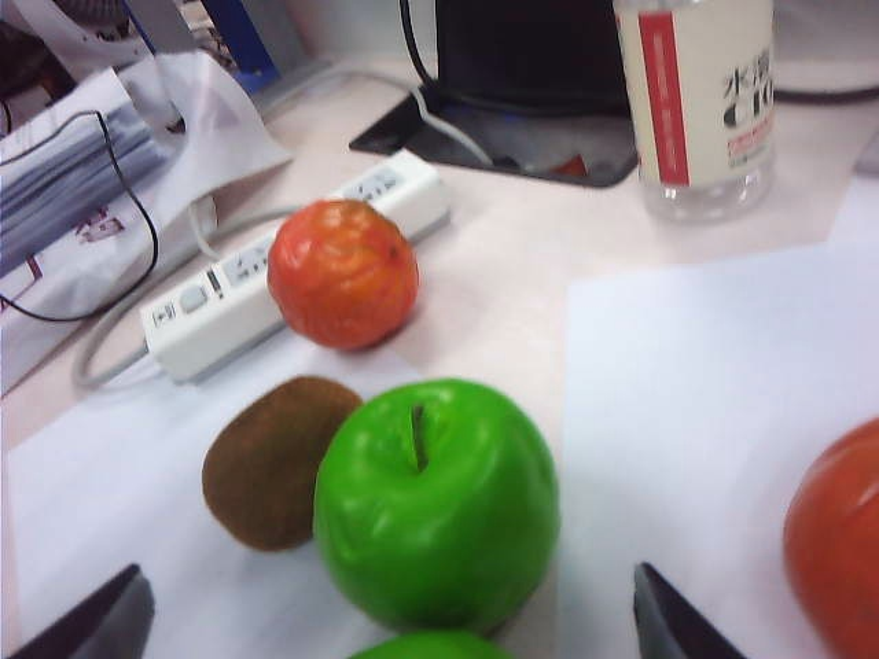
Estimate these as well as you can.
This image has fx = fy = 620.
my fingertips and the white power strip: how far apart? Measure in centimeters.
Looks like 28.9 centimetres.
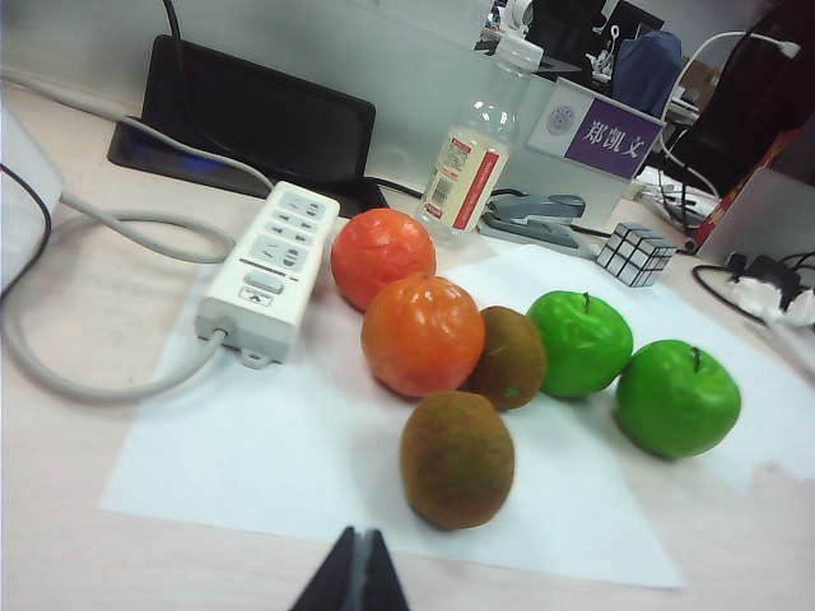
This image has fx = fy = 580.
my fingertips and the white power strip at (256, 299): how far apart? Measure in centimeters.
Looks like 25.6 centimetres.
